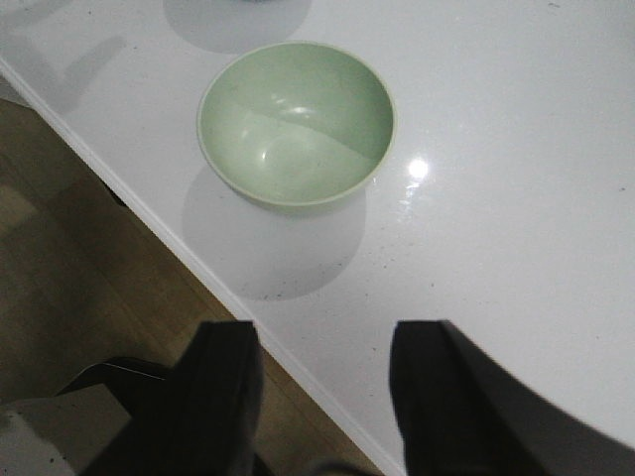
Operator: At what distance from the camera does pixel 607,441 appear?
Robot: Pixel 607,441 is at a depth of 7.0 centimetres.
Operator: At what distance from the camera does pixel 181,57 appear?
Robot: Pixel 181,57 is at a depth of 42.5 centimetres.
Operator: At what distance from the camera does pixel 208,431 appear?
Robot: Pixel 208,431 is at a depth of 7.6 centimetres.
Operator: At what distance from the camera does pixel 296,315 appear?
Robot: Pixel 296,315 is at a depth of 33.3 centimetres.
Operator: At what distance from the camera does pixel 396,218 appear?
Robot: Pixel 396,218 is at a depth of 36.3 centimetres.
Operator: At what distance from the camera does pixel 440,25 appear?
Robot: Pixel 440,25 is at a depth of 44.6 centimetres.
